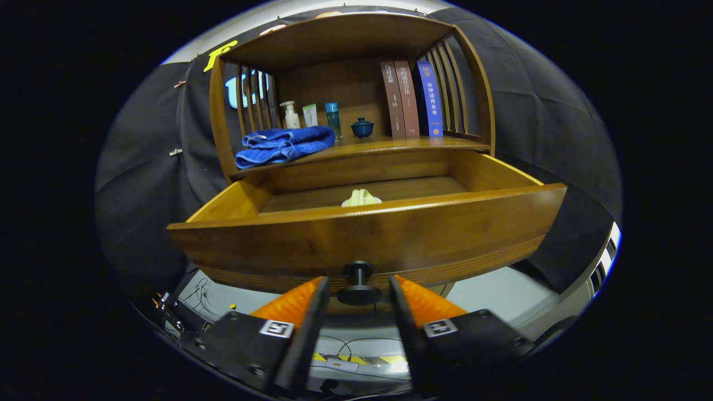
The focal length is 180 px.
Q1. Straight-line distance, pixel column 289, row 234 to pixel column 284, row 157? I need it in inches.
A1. I'd say 8.2 in.

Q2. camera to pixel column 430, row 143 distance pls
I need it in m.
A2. Estimated at 0.311 m.

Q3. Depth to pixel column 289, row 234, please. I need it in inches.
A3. It's about 5.9 in away.

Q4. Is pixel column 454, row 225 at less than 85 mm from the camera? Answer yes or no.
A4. no

